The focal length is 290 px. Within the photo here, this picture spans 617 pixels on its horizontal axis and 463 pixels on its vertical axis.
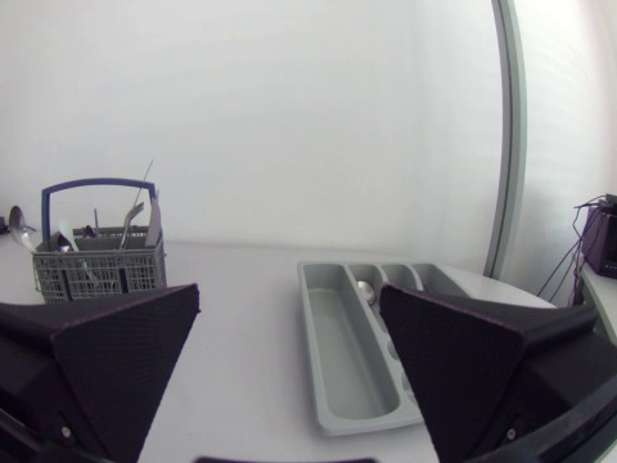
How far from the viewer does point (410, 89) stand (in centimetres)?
74.5

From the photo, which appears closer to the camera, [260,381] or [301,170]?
[260,381]

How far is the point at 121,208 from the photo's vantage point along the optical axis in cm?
75.8

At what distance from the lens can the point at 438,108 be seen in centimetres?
76.5

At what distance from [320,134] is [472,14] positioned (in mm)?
731

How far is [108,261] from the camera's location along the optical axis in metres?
0.346

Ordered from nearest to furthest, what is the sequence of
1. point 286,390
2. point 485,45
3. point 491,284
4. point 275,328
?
point 286,390
point 275,328
point 491,284
point 485,45

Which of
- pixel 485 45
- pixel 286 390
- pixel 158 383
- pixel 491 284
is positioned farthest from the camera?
pixel 485 45

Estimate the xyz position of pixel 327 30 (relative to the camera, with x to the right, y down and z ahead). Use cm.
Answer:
(6.0, -56.6, 68.4)

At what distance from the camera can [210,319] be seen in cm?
42.9

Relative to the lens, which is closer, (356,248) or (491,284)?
(491,284)

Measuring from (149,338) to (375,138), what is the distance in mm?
800

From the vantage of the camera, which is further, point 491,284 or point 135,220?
point 135,220

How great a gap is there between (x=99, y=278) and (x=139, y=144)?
0.526m

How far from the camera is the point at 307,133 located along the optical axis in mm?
757

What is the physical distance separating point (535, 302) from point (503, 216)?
0.773ft

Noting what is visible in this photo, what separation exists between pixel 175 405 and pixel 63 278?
0.262m

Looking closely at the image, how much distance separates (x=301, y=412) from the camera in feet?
0.875

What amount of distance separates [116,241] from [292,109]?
0.550 metres

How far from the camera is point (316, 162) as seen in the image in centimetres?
77.9

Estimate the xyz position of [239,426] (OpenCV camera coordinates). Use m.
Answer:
(-0.065, 0.195, 0.239)

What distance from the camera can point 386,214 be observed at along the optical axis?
2.726 ft

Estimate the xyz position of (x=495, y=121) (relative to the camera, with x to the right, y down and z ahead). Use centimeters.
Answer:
(63.5, -35.7, 78.6)
